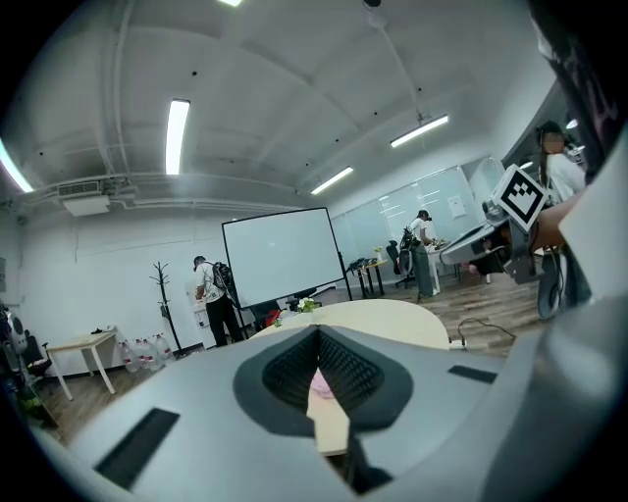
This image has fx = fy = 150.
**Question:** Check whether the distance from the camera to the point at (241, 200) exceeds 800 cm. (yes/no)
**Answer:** No

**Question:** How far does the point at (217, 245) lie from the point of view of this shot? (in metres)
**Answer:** ~2.919 m

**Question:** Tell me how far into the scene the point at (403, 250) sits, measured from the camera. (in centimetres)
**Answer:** ~255.1 cm

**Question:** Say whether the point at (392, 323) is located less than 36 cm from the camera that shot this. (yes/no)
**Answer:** No

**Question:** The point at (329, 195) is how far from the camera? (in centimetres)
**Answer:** ~479.7 cm

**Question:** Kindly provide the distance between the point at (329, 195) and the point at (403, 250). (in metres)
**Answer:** ~3.175 m

